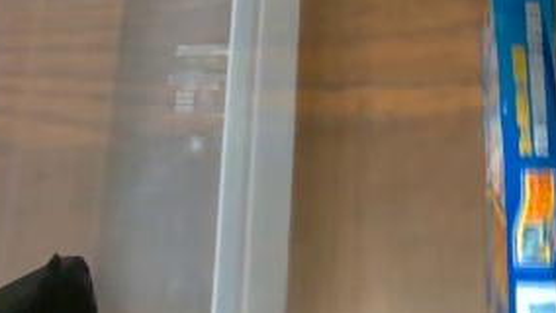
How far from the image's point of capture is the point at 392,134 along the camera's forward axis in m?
0.342

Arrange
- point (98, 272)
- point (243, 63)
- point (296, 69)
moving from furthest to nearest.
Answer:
1. point (98, 272)
2. point (296, 69)
3. point (243, 63)

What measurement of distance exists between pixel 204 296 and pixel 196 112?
102 millimetres

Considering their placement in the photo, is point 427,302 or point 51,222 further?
point 51,222

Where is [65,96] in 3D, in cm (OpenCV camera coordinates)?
(-11.4, -3.4, 37.7)

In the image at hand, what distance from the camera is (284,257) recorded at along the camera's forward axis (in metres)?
0.348

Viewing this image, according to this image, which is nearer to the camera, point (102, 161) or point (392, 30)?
point (392, 30)

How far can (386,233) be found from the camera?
0.338 m

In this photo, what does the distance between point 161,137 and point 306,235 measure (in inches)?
4.11

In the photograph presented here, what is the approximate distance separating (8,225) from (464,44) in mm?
247

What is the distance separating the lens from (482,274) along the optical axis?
31.8 centimetres

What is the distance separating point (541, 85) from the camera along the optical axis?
0.715ft

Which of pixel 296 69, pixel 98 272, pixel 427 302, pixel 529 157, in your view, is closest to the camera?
pixel 529 157

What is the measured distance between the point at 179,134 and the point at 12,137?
0.277 feet

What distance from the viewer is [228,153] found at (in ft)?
0.883

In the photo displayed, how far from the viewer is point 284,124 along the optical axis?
0.345 m

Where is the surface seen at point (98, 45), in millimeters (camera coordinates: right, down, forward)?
(-104, -67, 399)

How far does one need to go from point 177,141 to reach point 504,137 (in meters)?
0.214

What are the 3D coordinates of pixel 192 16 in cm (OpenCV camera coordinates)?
(-5.0, -8.4, 39.1)

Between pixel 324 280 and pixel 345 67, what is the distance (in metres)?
0.116

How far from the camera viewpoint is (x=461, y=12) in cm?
33.4

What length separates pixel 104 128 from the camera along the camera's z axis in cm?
40.4
